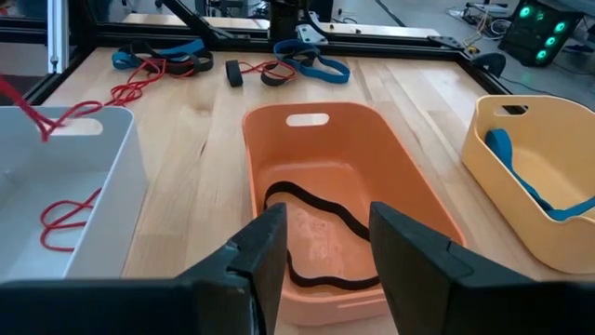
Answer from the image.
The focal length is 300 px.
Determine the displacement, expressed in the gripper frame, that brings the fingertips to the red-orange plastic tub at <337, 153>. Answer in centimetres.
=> Shift 3.7 cm right, 5.5 cm down and 24.4 cm forward.
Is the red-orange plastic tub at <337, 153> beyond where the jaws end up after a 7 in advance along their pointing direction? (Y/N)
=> Y
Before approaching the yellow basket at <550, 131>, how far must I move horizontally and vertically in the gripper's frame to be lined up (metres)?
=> Aligning the claw with the yellow basket at <550, 131> in gripper coordinates takes 0.315 m right and 0.038 m down.
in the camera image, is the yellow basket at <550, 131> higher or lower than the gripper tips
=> In the camera image, the yellow basket at <550, 131> appears higher than the gripper tips.
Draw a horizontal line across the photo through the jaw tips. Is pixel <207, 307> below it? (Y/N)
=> Y.
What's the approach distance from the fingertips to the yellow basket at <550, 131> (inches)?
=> About 11.0 in along the axis.
